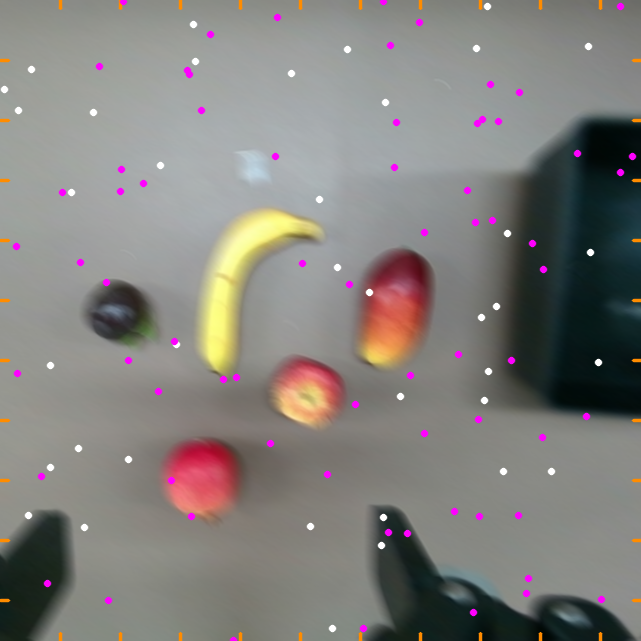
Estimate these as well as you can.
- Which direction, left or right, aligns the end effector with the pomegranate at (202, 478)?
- left
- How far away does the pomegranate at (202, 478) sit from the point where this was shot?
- around 52.6 cm
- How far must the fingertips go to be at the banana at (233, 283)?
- around 38.3 cm
